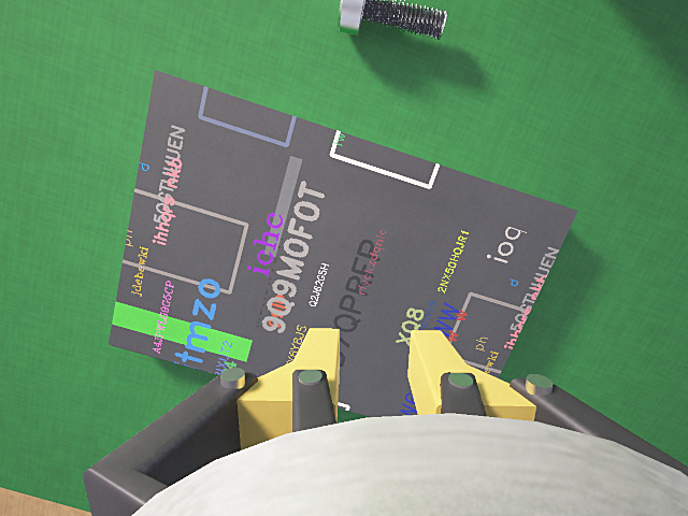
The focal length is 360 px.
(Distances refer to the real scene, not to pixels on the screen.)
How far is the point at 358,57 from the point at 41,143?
0.144 meters

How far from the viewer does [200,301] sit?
0.532 ft

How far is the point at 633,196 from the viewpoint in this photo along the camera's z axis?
16.5cm

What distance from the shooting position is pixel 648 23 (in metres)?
0.148

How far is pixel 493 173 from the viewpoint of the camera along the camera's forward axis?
0.163 meters

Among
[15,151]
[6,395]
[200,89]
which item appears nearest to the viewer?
[200,89]

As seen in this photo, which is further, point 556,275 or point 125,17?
point 556,275

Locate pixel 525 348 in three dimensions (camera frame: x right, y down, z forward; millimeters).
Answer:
(92, 46, 185)

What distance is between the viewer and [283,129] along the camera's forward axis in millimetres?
144

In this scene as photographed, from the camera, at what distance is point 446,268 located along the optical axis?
15.8 cm

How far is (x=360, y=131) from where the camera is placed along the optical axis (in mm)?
159

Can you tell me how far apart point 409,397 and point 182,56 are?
18.2 cm

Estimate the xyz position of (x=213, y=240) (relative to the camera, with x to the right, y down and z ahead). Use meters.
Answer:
(-0.056, -0.008, 0.155)

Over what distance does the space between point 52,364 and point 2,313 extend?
0.113 feet

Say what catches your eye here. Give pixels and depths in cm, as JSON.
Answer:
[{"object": "book", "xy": [317, 248], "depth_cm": 15.6}, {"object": "bolt", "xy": [391, 15], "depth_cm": 13.6}]

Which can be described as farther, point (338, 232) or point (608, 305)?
point (608, 305)

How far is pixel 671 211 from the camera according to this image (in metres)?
0.167
